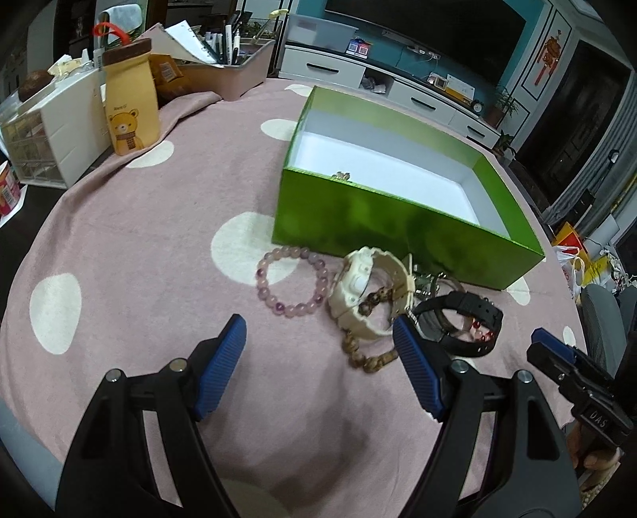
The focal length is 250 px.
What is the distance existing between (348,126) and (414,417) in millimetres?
333

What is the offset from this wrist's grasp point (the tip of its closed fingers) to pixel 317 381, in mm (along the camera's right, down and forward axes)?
(-1, 47, 10)

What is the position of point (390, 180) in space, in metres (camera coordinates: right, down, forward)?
(0.091, -0.090, 0.290)

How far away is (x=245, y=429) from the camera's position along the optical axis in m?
0.11

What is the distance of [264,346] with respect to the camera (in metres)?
0.15

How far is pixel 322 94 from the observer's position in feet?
0.87

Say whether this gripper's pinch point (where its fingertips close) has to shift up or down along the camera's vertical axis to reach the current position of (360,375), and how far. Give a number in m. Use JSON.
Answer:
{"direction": "down", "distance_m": 0.048}

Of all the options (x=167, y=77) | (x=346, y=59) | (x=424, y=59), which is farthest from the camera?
(x=424, y=59)

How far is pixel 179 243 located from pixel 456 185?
38.8cm

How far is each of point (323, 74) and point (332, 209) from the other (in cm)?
178.8

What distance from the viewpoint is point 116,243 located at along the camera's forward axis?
152mm

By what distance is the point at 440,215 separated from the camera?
0.504 feet

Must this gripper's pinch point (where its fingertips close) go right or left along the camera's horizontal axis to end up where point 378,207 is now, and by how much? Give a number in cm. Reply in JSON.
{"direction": "right", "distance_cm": 3.9}

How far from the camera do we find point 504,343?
0.627ft

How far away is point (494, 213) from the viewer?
0.879 ft

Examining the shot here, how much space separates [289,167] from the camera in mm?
138

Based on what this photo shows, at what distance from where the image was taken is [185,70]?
0.860 ft

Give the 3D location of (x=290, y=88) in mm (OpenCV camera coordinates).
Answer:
(-57, -340, 424)

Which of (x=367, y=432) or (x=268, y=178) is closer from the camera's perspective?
(x=367, y=432)

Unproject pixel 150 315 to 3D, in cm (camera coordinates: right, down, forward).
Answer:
(-11.4, 4.3, 13.3)

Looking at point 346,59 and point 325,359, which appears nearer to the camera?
point 325,359

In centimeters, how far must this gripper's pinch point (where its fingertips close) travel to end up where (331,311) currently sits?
3.6

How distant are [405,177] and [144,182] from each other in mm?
316

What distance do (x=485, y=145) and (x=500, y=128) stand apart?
428 mm

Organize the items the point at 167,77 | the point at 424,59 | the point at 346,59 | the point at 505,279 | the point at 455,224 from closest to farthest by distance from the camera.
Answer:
the point at 455,224 → the point at 505,279 → the point at 167,77 → the point at 346,59 → the point at 424,59

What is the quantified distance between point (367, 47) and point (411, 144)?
67.82 inches

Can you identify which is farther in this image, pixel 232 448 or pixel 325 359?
pixel 325 359
